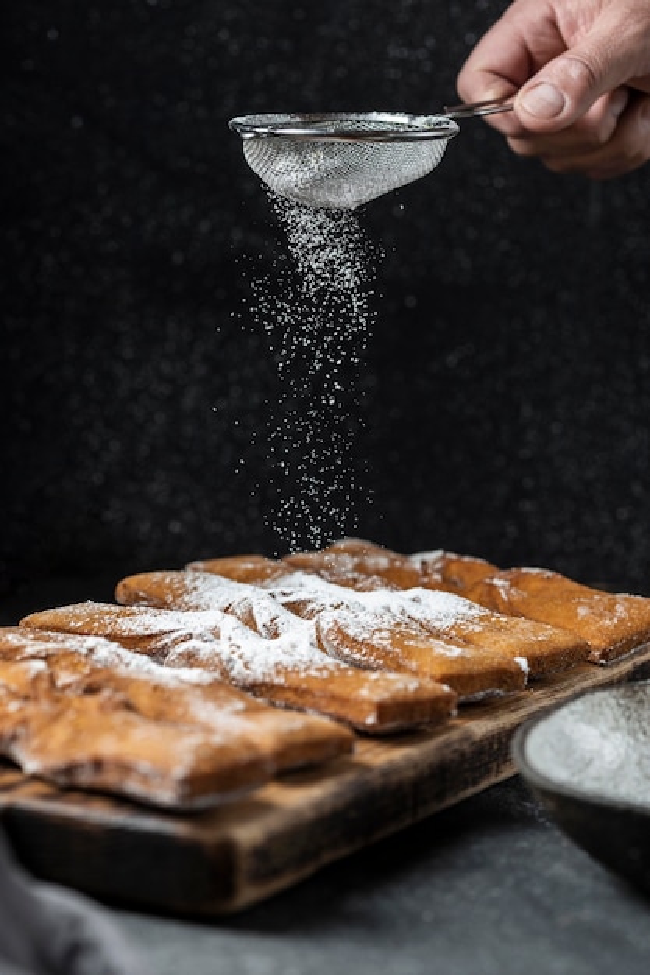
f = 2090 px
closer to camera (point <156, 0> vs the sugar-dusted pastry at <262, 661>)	The sugar-dusted pastry at <262, 661>.
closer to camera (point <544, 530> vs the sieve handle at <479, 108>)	The sieve handle at <479, 108>.
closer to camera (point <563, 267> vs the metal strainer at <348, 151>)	The metal strainer at <348, 151>.
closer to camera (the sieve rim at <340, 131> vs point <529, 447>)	The sieve rim at <340, 131>.
